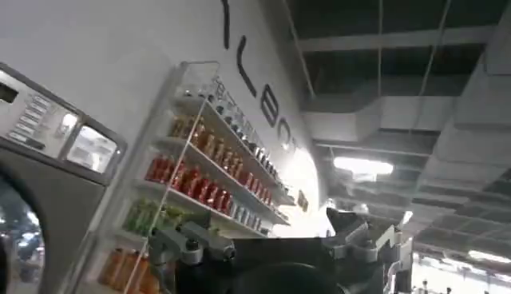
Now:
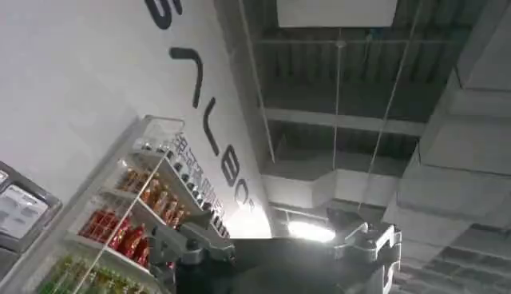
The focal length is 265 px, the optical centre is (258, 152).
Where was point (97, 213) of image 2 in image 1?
[155, 161]
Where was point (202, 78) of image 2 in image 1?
[229, 16]
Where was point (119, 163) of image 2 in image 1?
[165, 112]
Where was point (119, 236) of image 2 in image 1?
[178, 178]
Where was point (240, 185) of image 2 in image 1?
[282, 125]
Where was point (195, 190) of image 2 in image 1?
[239, 132]
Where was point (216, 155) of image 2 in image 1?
[254, 96]
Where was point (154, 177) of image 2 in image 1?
[199, 122]
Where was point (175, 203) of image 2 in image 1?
[222, 145]
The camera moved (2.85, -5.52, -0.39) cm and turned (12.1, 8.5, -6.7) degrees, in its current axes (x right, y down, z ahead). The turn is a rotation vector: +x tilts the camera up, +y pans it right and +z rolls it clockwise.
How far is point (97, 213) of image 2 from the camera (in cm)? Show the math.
Match in image 1: (155, 161)
Lens distortion: small
Without the rotation = (155, 161) rotated by (-12.1, -8.5, 6.7) degrees = (99, 205)
Disparity in y = 205 - 213 = -8 px, too small to triangulate
Estimated depth ~ 162.9 cm
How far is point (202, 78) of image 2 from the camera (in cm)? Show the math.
Match in image 1: (229, 16)
Lens distortion: small
Without the rotation = (229, 16) rotated by (-12.1, -8.5, 6.7) degrees = (204, 74)
Disparity in y = 74 - 78 = -4 px, too small to triangulate
Estimated depth ~ 269.6 cm
